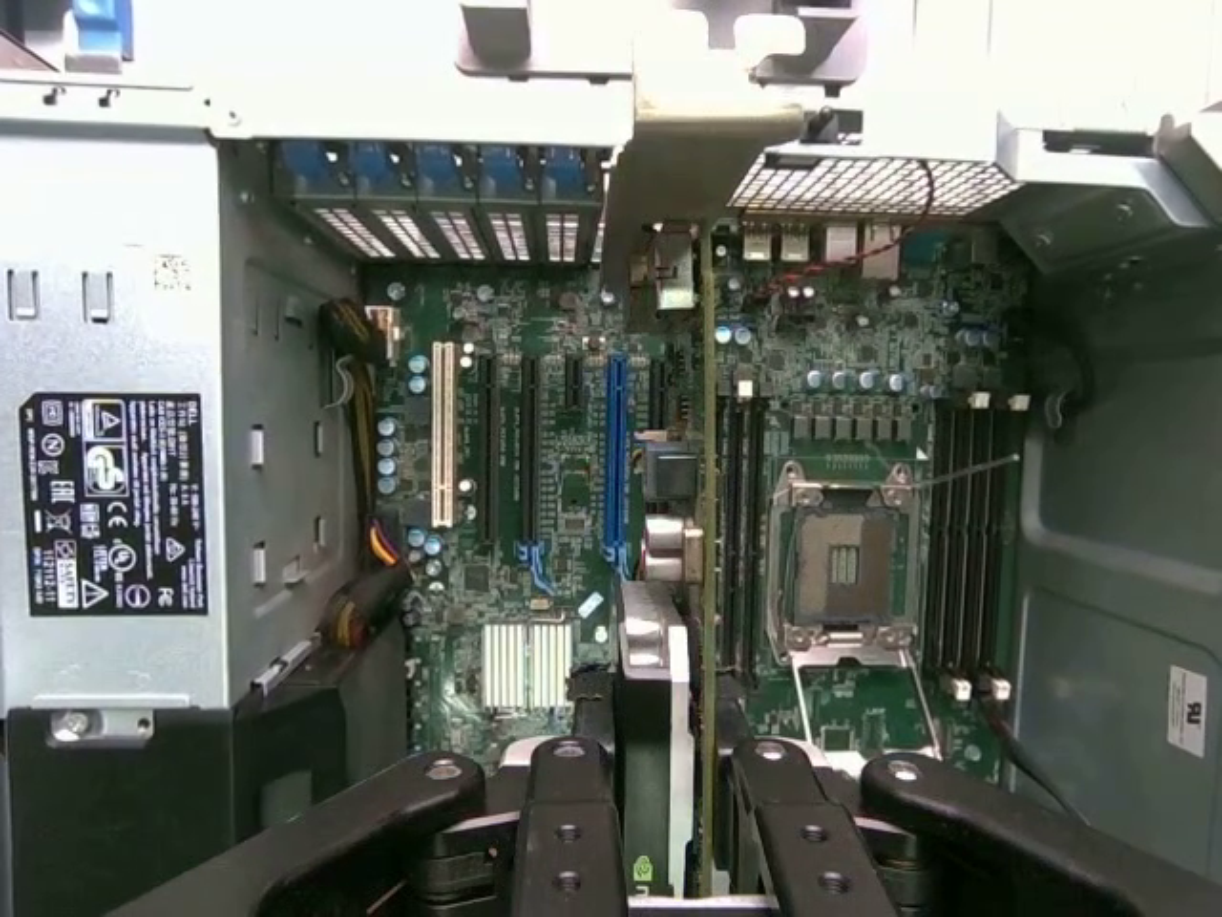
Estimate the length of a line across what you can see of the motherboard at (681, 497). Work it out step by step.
True size ≈ 31.6 cm
Endpoints: (379, 491), (1013, 505)
Apparent size = √((1013 - 379)² + (505 - 491)²) = 634 px
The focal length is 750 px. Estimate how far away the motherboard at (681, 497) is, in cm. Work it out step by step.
Depth = focal length × true size / apparent size = 750 × 31.6 / 634 = 37.4 cm
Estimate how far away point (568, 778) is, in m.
0.100
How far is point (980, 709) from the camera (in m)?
0.384
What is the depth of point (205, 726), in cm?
21.9
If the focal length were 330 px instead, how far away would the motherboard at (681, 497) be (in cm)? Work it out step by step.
Depth = focal length × true size / apparent size = 330 × 31.6 / 634 = 16.4 cm
